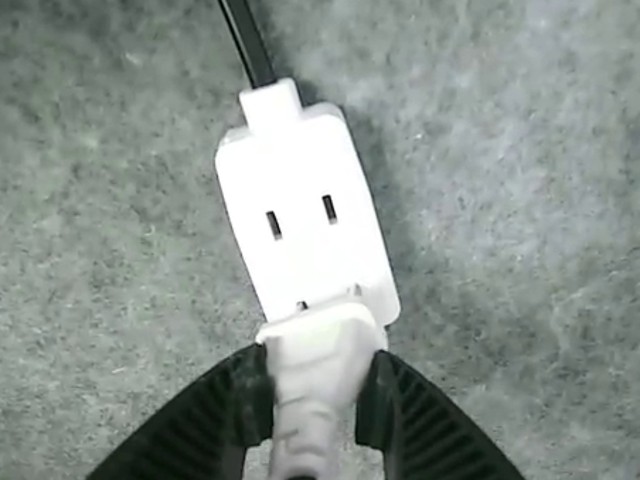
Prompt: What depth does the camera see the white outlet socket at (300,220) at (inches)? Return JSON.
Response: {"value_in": 5.4}

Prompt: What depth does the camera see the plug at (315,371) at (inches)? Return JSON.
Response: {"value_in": 4.9}

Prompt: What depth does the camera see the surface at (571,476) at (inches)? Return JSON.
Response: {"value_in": 7.2}

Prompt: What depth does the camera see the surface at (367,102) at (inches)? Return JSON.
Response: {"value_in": 5.6}

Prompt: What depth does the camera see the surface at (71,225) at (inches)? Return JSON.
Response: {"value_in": 6.1}

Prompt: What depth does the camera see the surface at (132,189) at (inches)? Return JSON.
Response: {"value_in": 6.0}

